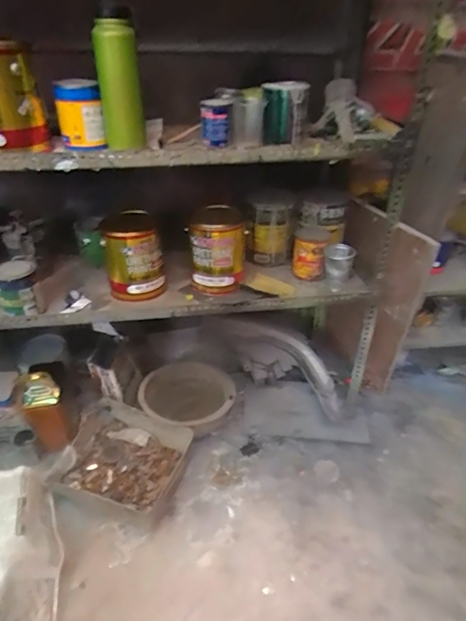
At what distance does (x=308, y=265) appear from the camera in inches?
47.94

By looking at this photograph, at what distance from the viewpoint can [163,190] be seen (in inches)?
53.34

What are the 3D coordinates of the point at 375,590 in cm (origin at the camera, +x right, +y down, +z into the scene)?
(35.2, 68.9, 103.3)

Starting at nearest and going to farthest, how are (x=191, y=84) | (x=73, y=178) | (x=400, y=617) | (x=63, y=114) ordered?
(x=63, y=114)
(x=400, y=617)
(x=191, y=84)
(x=73, y=178)

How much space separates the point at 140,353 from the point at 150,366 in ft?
0.251

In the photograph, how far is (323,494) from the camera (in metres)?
1.239

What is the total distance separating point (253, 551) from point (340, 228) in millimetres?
930

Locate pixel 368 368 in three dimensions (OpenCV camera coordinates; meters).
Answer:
(0.494, 0.209, 1.525)

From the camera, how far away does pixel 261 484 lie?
49.77 inches

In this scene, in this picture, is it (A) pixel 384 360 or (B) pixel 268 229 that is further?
(A) pixel 384 360

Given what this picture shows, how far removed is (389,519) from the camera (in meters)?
1.166

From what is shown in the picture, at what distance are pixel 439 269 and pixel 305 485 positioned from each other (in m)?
0.833

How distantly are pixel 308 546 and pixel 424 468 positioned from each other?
0.434 meters

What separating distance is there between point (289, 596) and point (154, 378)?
733 mm

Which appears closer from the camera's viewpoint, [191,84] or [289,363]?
[191,84]

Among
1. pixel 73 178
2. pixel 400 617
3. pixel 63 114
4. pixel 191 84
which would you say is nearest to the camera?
pixel 63 114

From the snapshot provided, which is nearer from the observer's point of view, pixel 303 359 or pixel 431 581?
pixel 431 581

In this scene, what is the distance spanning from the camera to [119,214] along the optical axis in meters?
1.353

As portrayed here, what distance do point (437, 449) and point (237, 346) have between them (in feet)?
2.382

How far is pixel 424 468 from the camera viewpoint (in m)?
1.274

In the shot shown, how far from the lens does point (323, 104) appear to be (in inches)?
41.33

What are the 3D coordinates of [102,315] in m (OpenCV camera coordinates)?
(-0.340, 0.013, 1.092)

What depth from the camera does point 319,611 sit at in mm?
993
